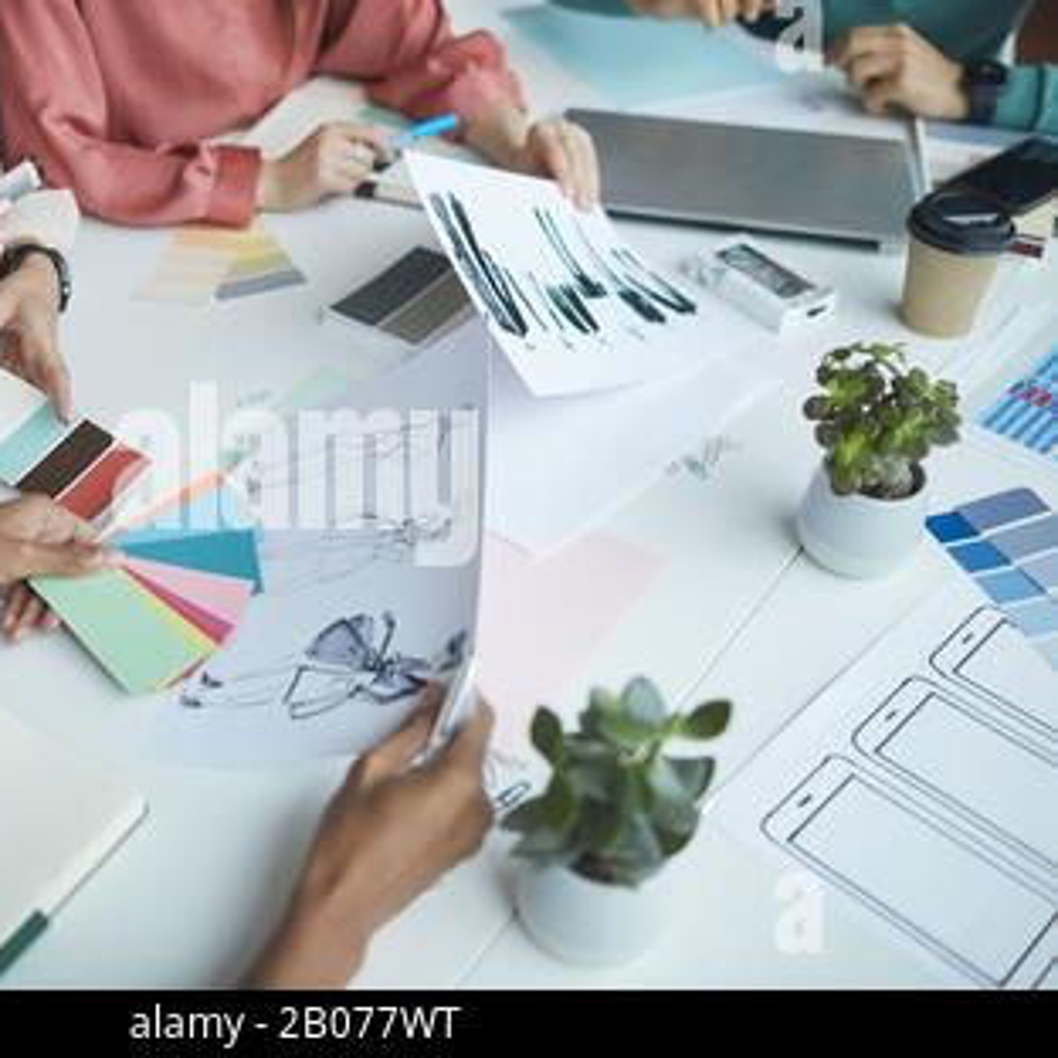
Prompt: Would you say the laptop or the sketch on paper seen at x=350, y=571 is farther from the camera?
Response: The laptop

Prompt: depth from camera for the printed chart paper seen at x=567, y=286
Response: About 46.7 in

